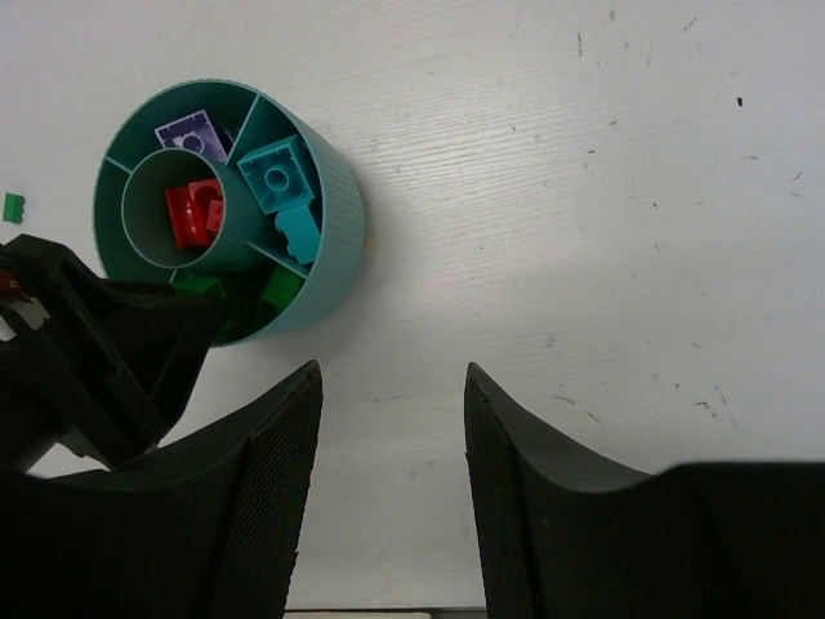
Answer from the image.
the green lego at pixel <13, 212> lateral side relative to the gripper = left
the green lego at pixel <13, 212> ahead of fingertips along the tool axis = 248 millimeters
